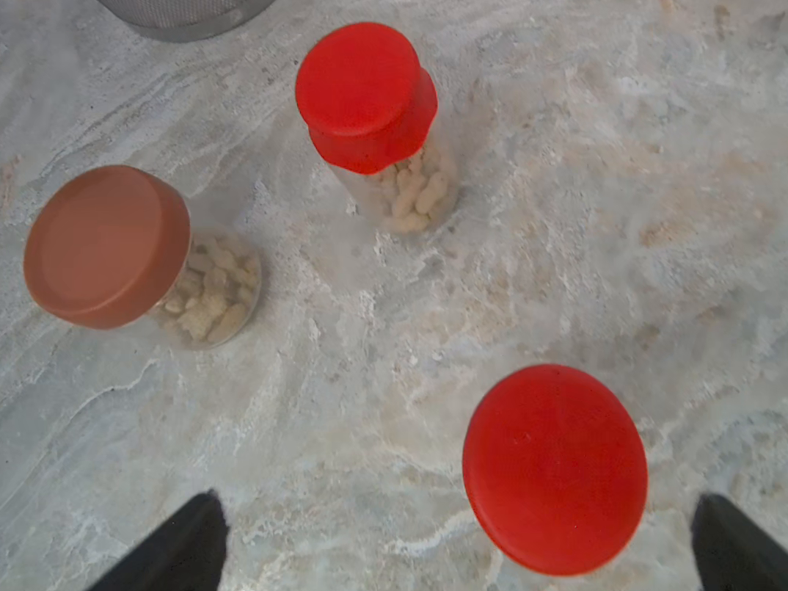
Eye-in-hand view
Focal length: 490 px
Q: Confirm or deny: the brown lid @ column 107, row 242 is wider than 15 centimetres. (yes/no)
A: no
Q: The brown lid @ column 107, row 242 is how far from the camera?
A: 0.262 metres
